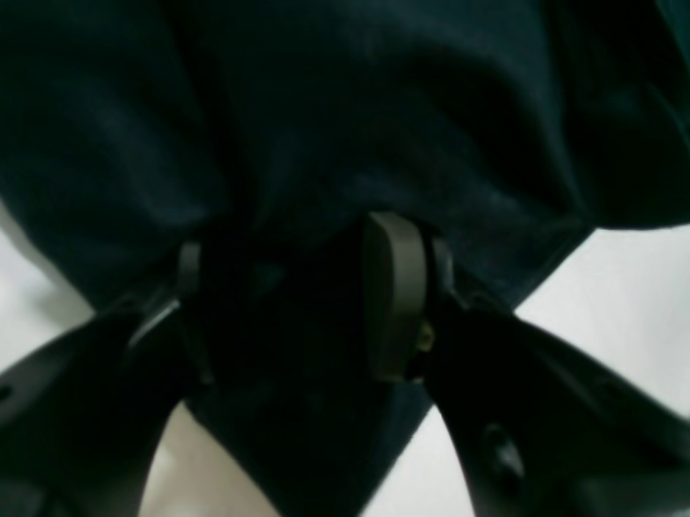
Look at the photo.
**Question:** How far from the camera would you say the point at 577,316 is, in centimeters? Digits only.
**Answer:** 16.7

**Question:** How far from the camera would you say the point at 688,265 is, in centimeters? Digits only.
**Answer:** 17.9

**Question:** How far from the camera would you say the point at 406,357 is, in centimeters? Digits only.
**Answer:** 9.2

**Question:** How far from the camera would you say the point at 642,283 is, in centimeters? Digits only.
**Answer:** 17.4

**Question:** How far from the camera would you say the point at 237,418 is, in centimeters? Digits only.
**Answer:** 10.7

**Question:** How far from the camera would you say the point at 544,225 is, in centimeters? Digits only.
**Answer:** 12.6

